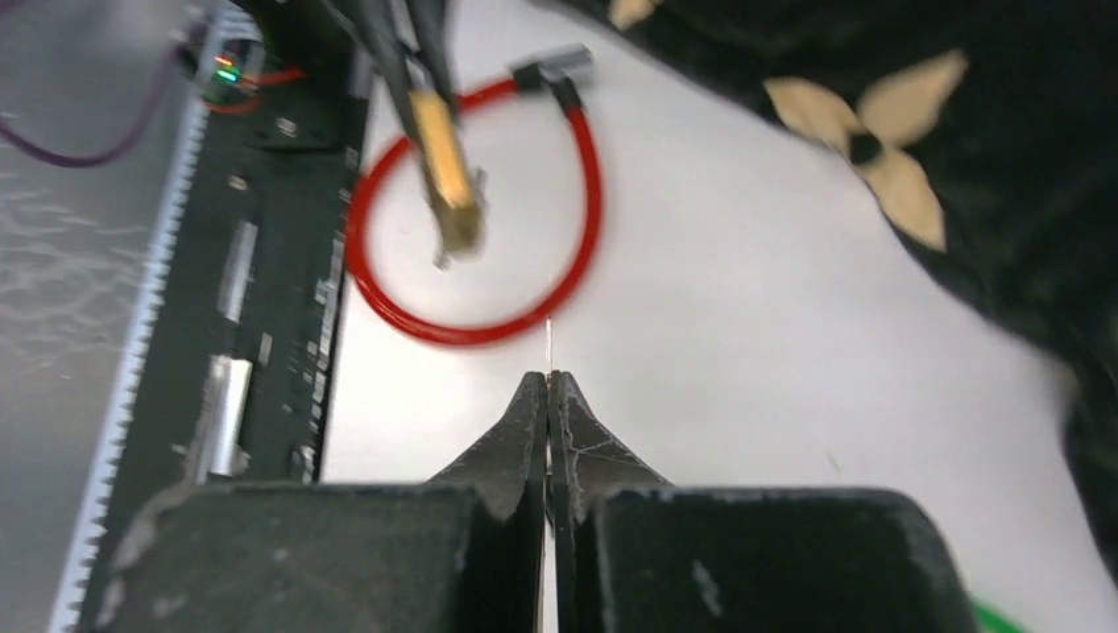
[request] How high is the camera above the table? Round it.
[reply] 35cm
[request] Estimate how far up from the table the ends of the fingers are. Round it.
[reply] 20cm
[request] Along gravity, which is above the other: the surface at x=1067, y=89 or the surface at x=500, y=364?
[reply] the surface at x=1067, y=89
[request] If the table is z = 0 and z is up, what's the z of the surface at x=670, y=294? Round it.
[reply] 0cm
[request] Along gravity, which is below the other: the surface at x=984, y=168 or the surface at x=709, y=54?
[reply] the surface at x=709, y=54
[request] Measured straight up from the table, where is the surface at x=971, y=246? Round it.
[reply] 4cm
